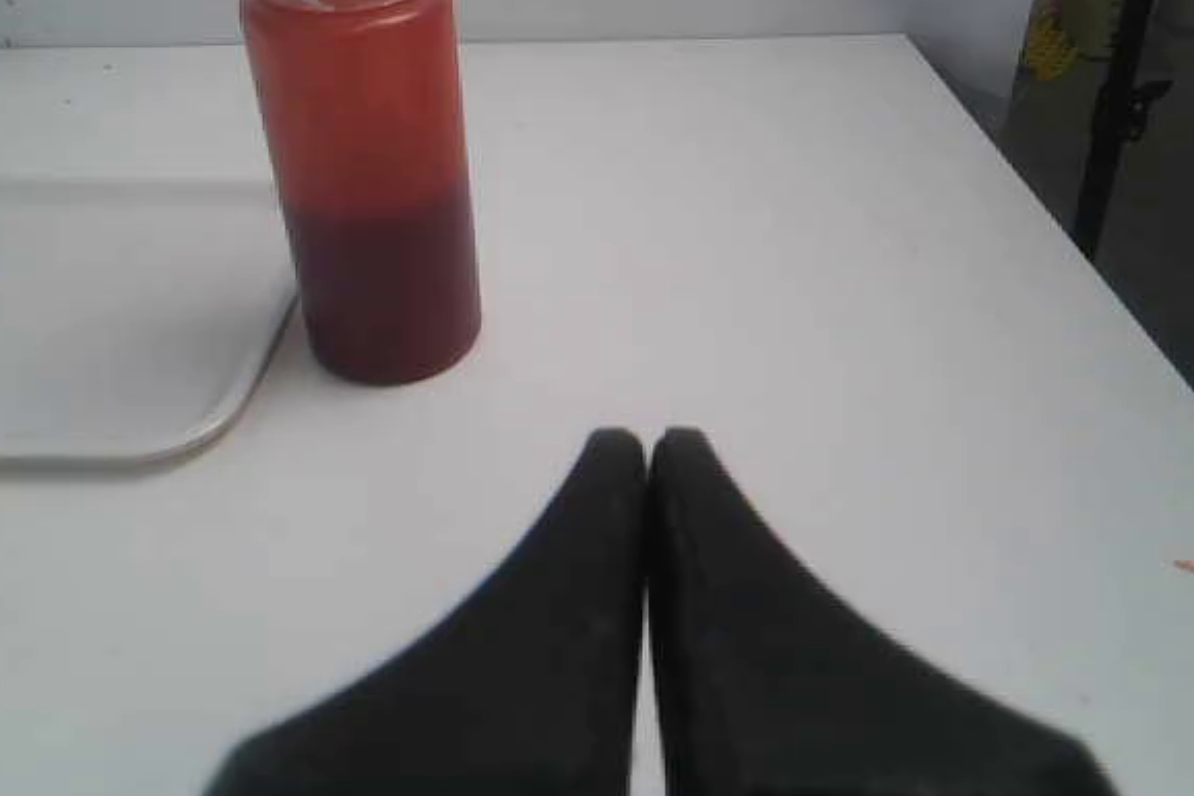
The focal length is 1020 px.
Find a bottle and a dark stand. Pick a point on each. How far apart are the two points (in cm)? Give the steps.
Bottle: pixel (366, 147), depth ≈ 33.8 cm
Dark stand: pixel (1130, 25), depth ≈ 70.8 cm
Gap across the image ≈ 45.1 cm
Depth gap = 70.8 - 33.8 = 37.0 cm
Total distance = √(gap across the image² + depth gap²) = √(45.1² + 37.0²) = 58.3 cm
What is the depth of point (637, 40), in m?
0.706
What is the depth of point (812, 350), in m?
0.417
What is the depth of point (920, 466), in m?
0.362
